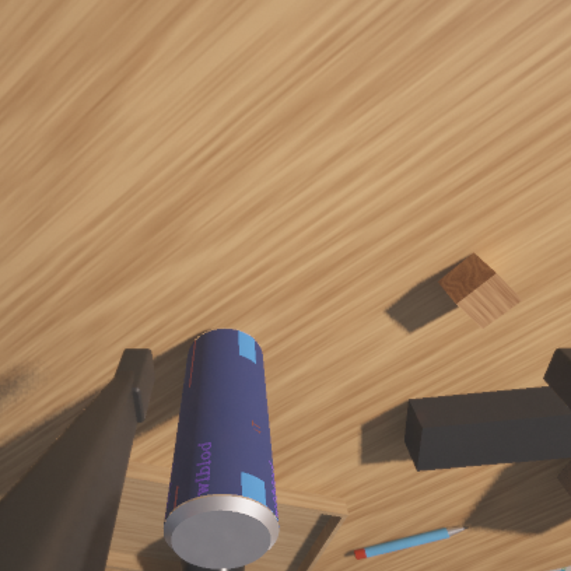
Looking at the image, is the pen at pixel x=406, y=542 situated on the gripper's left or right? Right.
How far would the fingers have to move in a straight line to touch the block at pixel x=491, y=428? Around 269 millimeters.
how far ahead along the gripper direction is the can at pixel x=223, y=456 Around 55 millimeters.
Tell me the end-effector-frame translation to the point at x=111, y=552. Left: 155 millimeters, then down: 359 millimeters, then forward: 160 millimeters.
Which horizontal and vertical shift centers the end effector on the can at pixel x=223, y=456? Left: 37 millimeters, then down: 100 millimeters.
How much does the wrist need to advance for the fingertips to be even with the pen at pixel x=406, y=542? Around 162 millimeters.
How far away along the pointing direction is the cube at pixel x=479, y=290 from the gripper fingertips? Around 139 millimeters.
